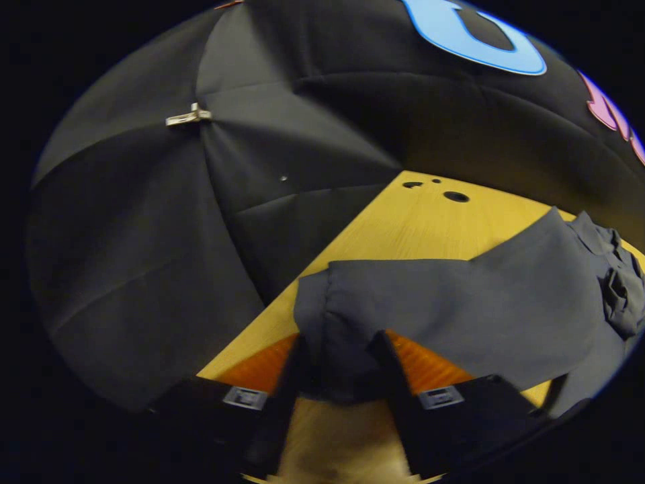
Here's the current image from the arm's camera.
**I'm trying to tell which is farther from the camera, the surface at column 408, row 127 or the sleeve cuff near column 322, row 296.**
the surface at column 408, row 127

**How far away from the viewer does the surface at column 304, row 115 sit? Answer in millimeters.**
about 422 millimeters

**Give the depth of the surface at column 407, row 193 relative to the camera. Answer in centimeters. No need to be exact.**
about 38 centimeters

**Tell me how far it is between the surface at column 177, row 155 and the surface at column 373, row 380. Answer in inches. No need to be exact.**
about 21 inches

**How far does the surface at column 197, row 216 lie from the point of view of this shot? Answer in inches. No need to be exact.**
about 17 inches

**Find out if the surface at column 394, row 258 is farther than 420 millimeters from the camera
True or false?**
false

